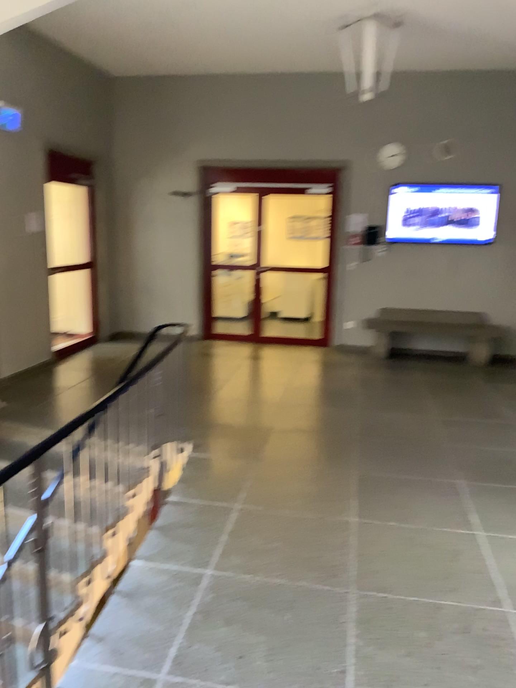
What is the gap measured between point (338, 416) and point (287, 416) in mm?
442

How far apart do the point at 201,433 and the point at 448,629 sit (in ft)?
8.13

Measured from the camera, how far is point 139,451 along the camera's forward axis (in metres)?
4.33

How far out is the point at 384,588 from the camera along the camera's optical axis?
2.62 metres

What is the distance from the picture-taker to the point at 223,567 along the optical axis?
9.03ft

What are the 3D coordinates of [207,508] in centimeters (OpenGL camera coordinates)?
(-29, -99, -331)

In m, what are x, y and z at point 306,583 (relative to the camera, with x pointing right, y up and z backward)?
(0.23, -1.14, -2.64)

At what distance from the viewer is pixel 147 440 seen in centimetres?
444

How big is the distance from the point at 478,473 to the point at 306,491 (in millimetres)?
1226

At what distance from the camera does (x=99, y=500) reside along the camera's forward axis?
3.97 m

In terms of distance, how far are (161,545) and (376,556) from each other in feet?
3.56

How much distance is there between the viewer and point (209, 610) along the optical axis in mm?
2447

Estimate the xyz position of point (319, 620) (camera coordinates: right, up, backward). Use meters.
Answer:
(0.26, -1.19, -2.40)

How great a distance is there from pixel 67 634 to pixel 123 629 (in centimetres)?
35

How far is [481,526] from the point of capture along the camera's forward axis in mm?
3176

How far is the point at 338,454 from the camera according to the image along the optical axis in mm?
4137

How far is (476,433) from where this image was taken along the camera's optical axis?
4.59 m
